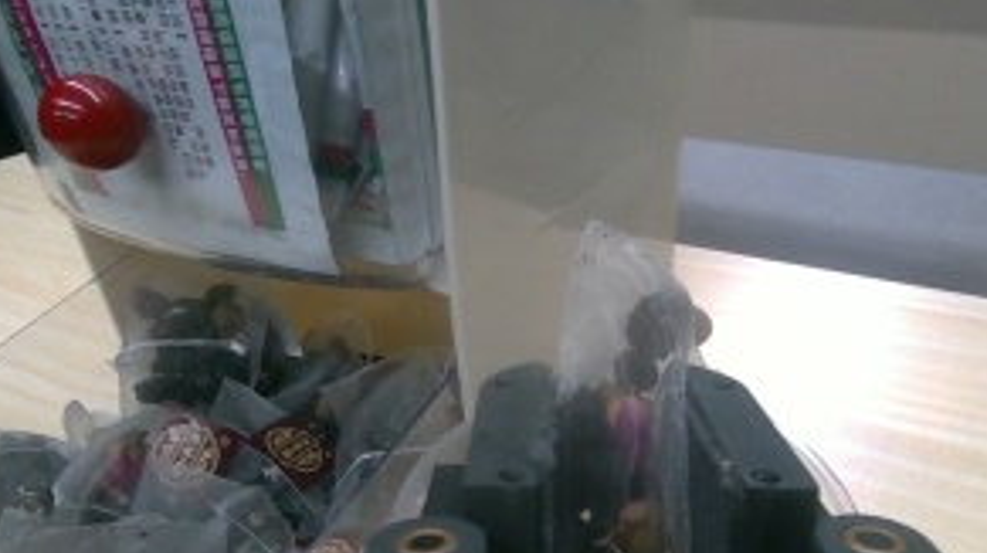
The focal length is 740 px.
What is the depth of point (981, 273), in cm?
156.6
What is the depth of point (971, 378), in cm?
29.2
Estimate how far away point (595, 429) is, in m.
0.09
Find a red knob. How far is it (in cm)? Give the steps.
Position in the image: (93, 117)
Edge pixels: (60, 151), (122, 89)
Size in pixels = sqrt((122 - 60)**2 + (151 - 89)**2) = 88 px
Actual size ~ 1.6 cm
Distance from the camera = focal length * actual size / size in pixels = 740 * 1.6 / 88 = 13.5 cm
